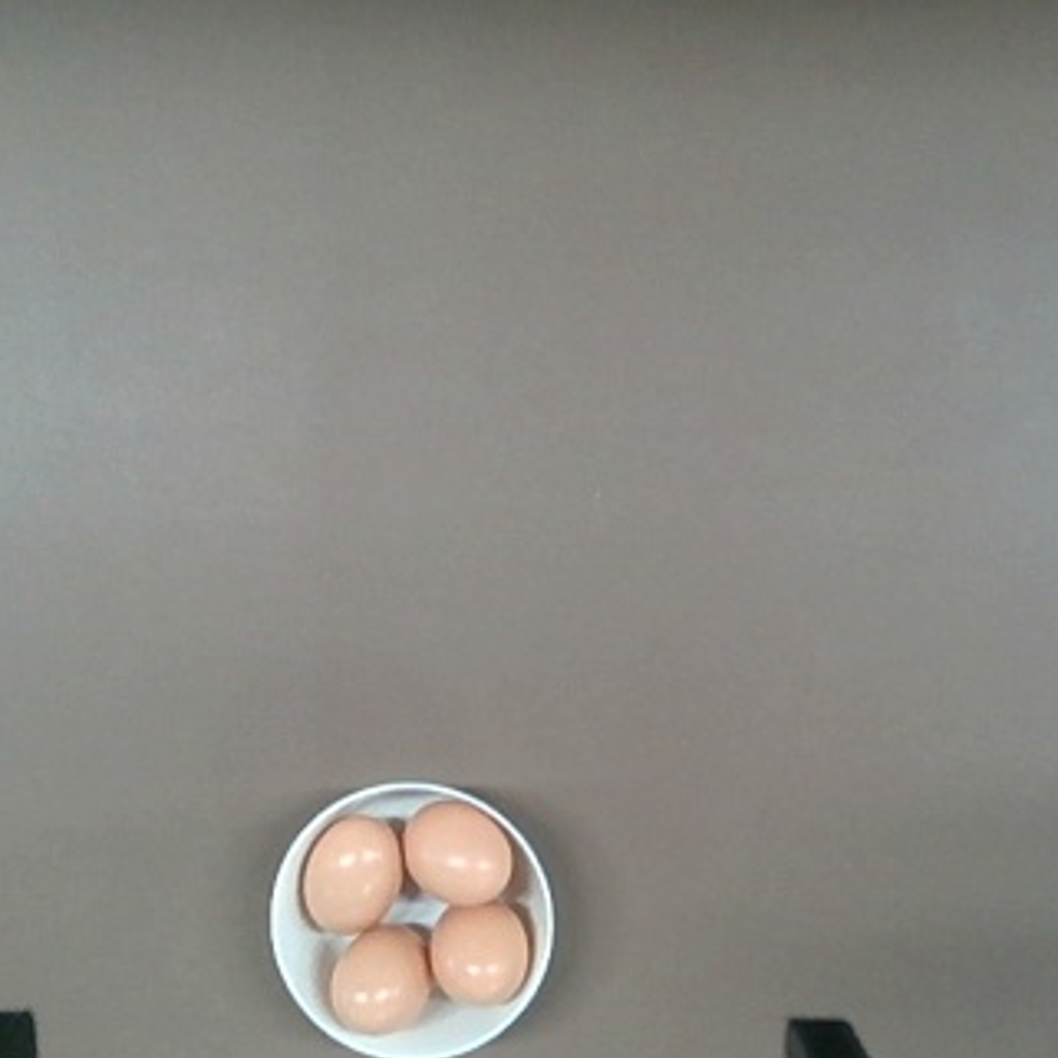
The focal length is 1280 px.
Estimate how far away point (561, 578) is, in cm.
57.1
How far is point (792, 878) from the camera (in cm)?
57.2
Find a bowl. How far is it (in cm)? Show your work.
Position in the image: (449, 1029)
Edge pixels: (271, 922), (552, 922)
Size in the image = 552 - 271 = 281 px
True size ≈ 12.0 cm
Distance = focal length × true size / size in the image = 1280 × 12.0 / 281 = 54.7 cm
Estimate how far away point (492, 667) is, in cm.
57.3
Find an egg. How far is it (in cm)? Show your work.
Position in the image: (456, 855)
Edge pixels: (407, 853), (509, 853)
Size in the image = 509 - 407 = 102 px
True size ≈ 4.2 cm
Distance = focal length × true size / size in the image = 1280 × 4.2 / 102 = 52.7 cm
